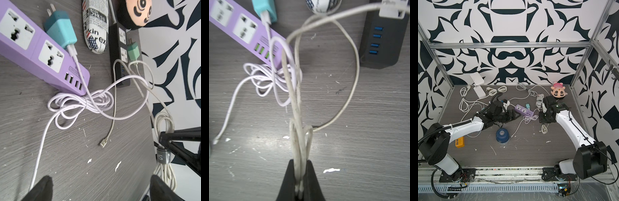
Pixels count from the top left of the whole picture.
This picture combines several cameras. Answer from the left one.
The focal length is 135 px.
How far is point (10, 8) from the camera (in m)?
0.157
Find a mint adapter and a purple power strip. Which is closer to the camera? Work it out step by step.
Mint adapter: at (133, 49), depth ≈ 42.3 cm
Purple power strip: at (31, 45), depth ≈ 17.2 cm
Compare the depths: 17.2 < 42.3
Closer to the camera: purple power strip
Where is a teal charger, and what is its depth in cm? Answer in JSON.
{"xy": [61, 32], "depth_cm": 20.1}
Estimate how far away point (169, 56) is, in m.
0.553
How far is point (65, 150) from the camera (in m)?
0.236
